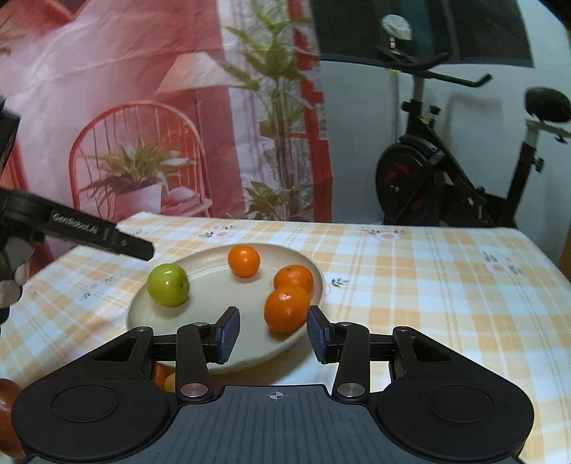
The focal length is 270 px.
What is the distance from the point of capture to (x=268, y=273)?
30.5 centimetres

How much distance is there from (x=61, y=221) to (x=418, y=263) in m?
0.348

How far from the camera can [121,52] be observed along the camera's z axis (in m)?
0.489

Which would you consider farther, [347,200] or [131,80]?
[347,200]

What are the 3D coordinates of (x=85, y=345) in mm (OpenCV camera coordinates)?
(-202, 103, 220)

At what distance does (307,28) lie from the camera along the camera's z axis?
733 millimetres

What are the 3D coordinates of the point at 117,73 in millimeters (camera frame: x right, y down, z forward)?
(-423, -477, 511)

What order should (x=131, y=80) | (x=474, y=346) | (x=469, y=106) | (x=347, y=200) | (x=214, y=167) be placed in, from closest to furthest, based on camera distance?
(x=474, y=346) → (x=131, y=80) → (x=214, y=167) → (x=469, y=106) → (x=347, y=200)

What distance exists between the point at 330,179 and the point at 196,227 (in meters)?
0.682

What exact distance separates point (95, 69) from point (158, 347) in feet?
2.567

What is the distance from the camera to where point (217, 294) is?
281mm

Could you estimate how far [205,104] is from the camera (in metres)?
0.686

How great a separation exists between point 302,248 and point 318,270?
0.357 feet

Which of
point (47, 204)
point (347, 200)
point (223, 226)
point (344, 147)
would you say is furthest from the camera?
point (347, 200)

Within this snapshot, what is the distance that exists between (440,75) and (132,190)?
1.376 metres

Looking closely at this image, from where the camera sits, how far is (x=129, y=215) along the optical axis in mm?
680

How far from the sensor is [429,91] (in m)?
1.062

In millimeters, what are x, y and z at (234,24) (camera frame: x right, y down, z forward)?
(-123, -716, 614)

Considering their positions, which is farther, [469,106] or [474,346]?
[469,106]

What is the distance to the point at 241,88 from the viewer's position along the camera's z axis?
721 millimetres

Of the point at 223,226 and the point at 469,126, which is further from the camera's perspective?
the point at 469,126

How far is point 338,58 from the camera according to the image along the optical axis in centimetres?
117.6

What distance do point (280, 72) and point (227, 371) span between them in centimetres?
90.8
